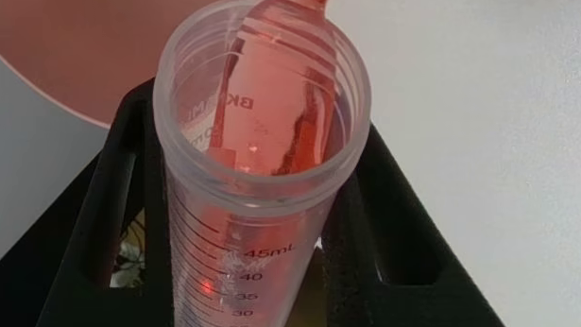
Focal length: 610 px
range to pixel (x=544, y=38) (metres) ... 0.231
pixel (x=571, y=48)-to-pixel (x=530, y=261) depth gap (metres) ... 0.086
pixel (x=438, y=216) distance from lens (metres) ... 0.323
sensor-to-pixel (x=486, y=146) distance (metres) ... 0.278
distant one of pixel (x=36, y=219), pixel (x=540, y=71) ... pixel (x=36, y=219)
